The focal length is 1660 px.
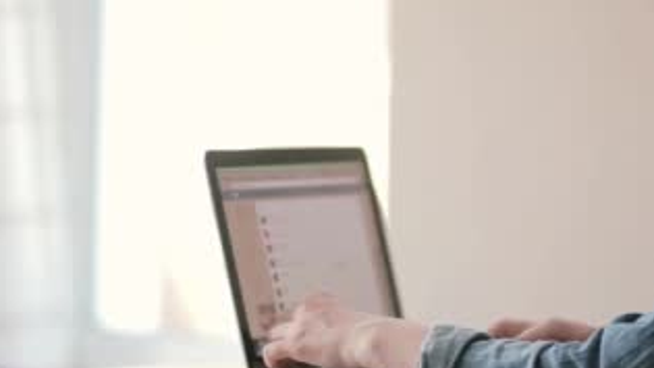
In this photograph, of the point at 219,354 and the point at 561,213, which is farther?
the point at 219,354

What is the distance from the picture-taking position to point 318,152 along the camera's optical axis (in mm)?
1984

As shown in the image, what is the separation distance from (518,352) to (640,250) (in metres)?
1.73

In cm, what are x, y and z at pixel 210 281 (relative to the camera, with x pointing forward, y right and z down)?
(433, -30, 25)

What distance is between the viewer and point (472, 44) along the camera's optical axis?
3339 mm

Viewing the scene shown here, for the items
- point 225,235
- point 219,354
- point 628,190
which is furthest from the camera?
point 219,354

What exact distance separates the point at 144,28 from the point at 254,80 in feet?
1.18

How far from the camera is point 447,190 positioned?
3.39 m

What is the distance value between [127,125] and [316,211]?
258 cm

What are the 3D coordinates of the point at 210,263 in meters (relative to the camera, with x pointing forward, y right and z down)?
(4.32, -0.30, 0.20)

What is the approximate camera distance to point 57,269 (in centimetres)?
439

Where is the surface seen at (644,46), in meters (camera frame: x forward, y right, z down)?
(3.13, 0.60, -0.26)

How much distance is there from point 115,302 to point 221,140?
552 millimetres

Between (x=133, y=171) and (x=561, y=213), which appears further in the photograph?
(x=133, y=171)

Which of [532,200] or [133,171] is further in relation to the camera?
[133,171]

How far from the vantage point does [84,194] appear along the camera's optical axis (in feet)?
15.0

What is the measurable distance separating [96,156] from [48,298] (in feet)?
1.40

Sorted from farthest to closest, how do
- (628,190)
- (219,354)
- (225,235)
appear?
(219,354), (628,190), (225,235)

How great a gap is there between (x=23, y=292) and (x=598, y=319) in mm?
1755

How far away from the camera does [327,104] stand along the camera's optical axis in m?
4.17

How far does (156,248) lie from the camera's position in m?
4.40

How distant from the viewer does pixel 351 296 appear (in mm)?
1938

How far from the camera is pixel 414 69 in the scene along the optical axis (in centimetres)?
341
